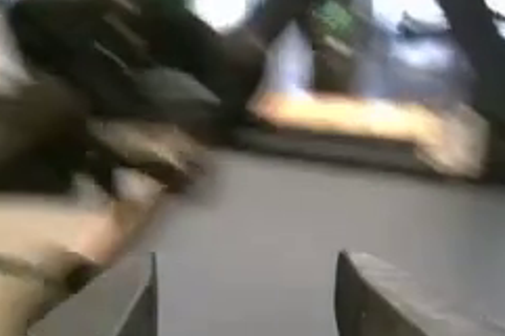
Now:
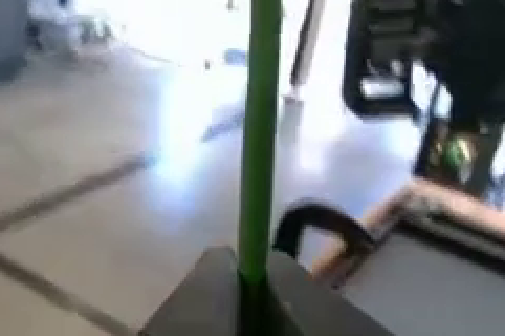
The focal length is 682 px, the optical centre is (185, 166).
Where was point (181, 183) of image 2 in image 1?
hidden
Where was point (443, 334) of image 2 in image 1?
[235, 239]
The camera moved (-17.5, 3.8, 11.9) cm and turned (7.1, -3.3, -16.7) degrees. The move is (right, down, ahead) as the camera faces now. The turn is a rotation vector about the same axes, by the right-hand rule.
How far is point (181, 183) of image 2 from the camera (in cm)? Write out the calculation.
In image 1: hidden, so can't triangulate
Depth ≈ 290.8 cm
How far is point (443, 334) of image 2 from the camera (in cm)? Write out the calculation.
In image 1: (235, 239)
Lens distortion: small
Without the rotation = (235, 239) rotated by (-7.1, 3.3, 16.7) degrees = (240, 343)
Shift in x = 240 − 443 = -203 px
Pixels from centre = 240 − 185 = 55 px
Depth = (focal length × move right − pixels from centre × move ahead) ÷ shift = (682 × (-17.5) − 55 × 11.9) ÷ (-203) = (-11935 − 654.5) ÷ (-203) = -12589.5 ÷ (-203) = 62.0 cm
